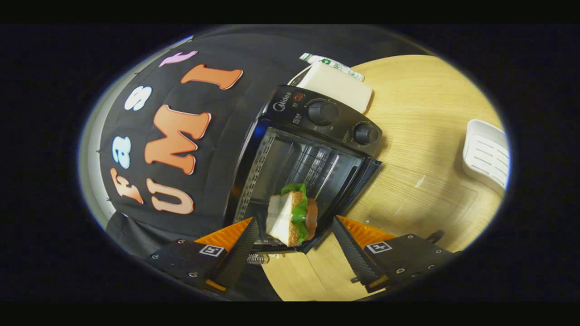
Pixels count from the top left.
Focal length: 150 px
Between the spot at [355, 252] and the cream flat block at [337, 85], the object deeper in the scene is the cream flat block at [337, 85].
A straight line from the spot at [201, 196] to the cream flat block at [337, 85] would be 68.7 centimeters long.
The distance between the lens and the spot at [249, 77] is 47.1 centimeters.
